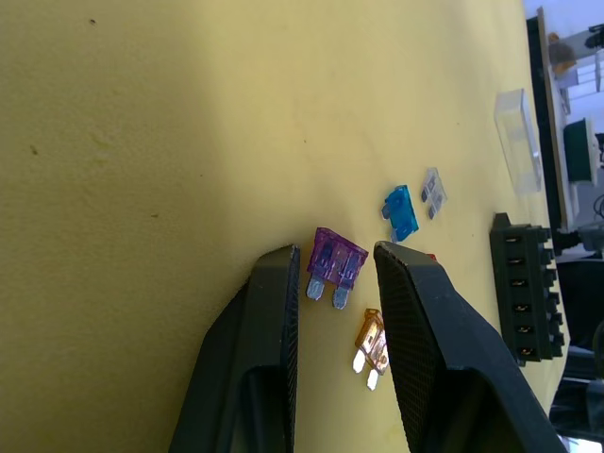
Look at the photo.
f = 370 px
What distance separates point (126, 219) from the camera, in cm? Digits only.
6.8
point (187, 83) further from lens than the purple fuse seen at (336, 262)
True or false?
False.
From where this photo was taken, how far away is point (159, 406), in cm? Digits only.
6.9
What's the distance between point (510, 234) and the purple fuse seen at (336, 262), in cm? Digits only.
20.1
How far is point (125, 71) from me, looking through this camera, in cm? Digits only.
7.0
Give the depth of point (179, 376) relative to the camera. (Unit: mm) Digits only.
72
